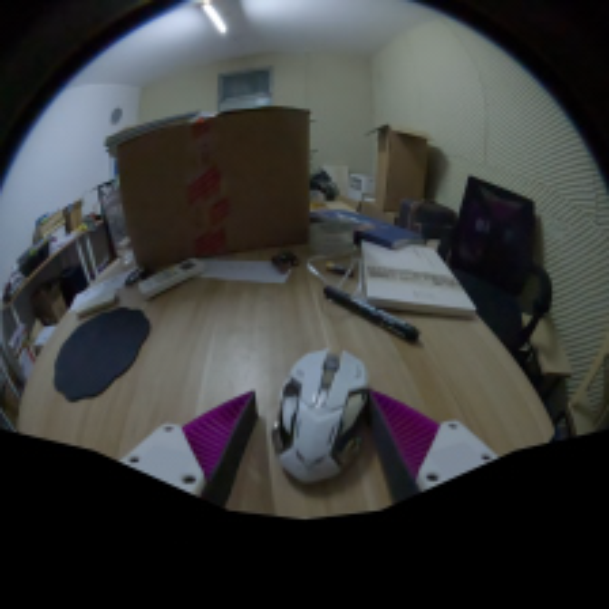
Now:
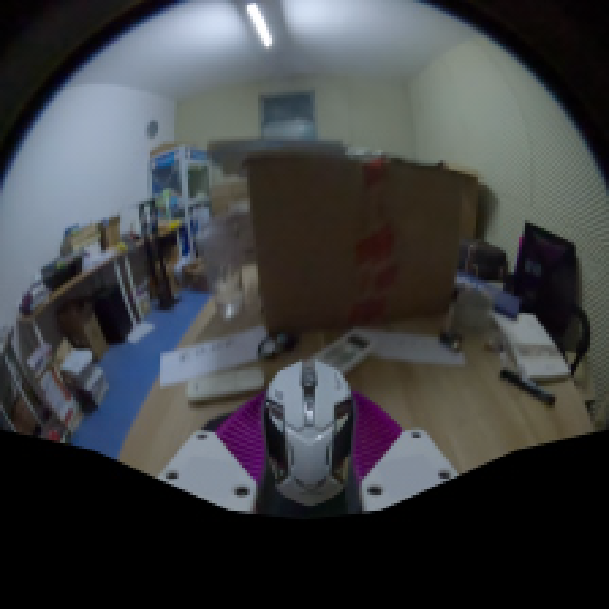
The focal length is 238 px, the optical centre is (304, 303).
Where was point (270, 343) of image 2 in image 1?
[135, 275]
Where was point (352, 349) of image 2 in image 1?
[177, 270]
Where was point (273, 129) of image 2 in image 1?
[229, 103]
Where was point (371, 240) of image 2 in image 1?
[200, 181]
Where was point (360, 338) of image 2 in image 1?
[191, 263]
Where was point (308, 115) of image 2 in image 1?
[265, 89]
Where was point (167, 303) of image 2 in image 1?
hidden
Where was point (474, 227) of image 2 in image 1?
[422, 187]
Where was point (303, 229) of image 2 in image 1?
[149, 184]
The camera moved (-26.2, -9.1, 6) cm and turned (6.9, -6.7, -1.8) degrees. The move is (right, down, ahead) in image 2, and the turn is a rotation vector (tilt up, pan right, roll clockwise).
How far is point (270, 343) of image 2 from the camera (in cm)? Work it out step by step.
Same point in image 1: (135, 275)
Lens distortion: too large to triangulate
Estimated depth: about 40.6 cm
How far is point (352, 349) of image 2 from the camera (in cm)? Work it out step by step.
Same point in image 1: (177, 270)
Lens distortion: too large to triangulate
Estimated depth: about 36.9 cm
